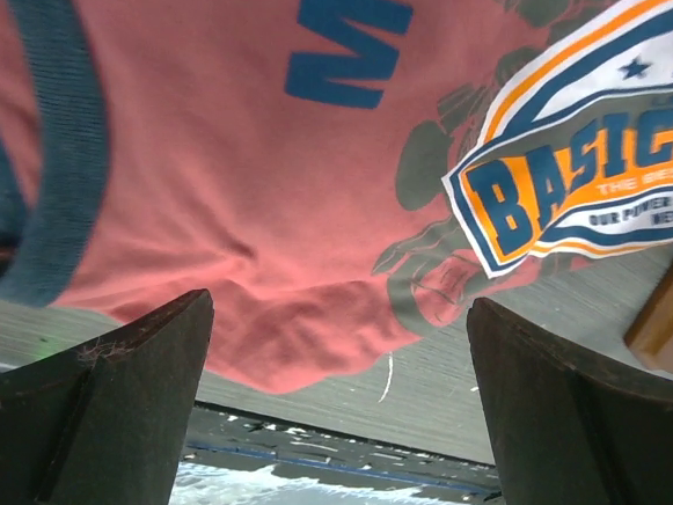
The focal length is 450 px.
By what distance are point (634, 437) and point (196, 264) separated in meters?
0.130

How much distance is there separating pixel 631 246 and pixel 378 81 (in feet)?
0.465

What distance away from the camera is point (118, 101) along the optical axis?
0.369 ft

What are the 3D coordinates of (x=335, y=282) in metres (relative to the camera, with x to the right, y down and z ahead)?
(0.000, 0.012, 0.180)

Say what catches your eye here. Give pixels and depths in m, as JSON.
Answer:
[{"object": "label", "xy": [577, 168], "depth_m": 0.157}, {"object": "red shirt", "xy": [206, 180], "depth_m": 0.131}]

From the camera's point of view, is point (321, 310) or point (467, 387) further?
point (467, 387)

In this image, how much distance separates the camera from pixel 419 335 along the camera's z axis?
0.205m

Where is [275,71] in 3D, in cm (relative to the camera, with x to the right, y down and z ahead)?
(-1.5, -4.4, 11.1)

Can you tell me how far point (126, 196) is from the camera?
13.2 centimetres

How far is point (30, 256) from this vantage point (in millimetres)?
139

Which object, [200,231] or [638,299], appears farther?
[638,299]

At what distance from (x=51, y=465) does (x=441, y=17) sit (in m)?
0.118

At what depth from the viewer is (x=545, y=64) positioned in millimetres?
123

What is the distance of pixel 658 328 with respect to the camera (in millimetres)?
258

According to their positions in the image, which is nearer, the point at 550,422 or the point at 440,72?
the point at 550,422

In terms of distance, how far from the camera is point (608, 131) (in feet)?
0.480

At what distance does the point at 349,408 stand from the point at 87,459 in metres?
0.282

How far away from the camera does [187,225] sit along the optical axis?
0.142 meters
